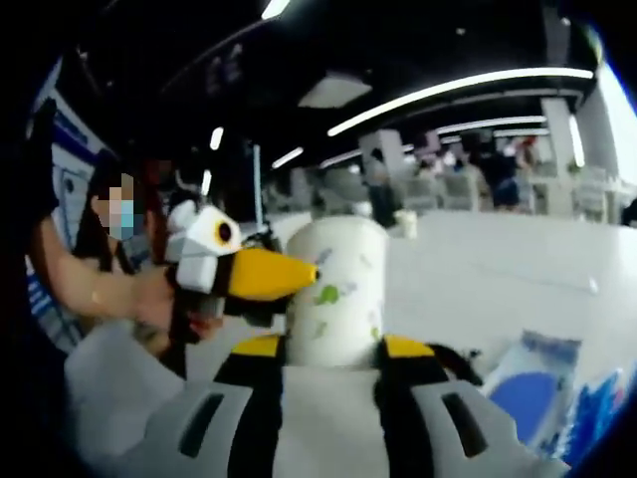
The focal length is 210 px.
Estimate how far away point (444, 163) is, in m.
2.938
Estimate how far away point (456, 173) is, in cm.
207.5
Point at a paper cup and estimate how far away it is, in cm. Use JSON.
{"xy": [334, 316], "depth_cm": 9.3}
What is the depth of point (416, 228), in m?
0.790
